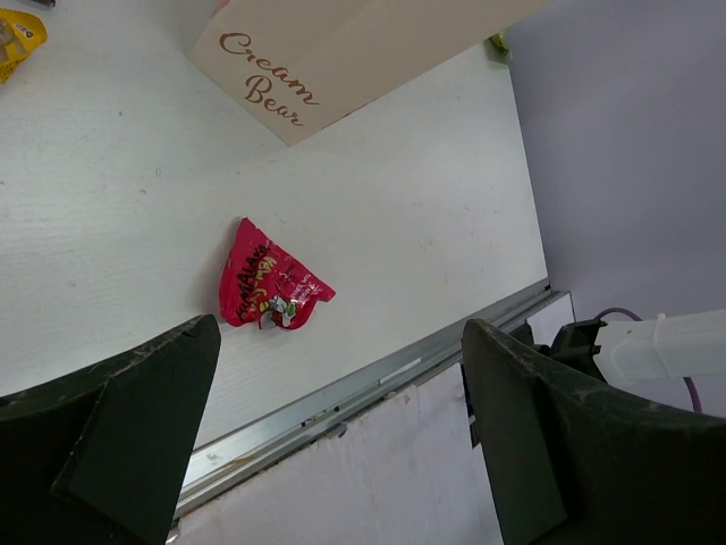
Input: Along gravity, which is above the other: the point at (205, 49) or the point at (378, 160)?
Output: point at (205, 49)
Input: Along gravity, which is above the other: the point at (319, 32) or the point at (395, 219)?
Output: point at (319, 32)
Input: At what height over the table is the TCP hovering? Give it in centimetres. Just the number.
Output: 20.9
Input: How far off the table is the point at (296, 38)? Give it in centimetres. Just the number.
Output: 10.0
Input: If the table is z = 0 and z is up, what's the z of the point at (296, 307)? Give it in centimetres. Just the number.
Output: 2.6
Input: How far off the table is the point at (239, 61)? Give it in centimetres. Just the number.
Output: 4.4
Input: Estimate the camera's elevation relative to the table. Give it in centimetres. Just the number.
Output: 32.0
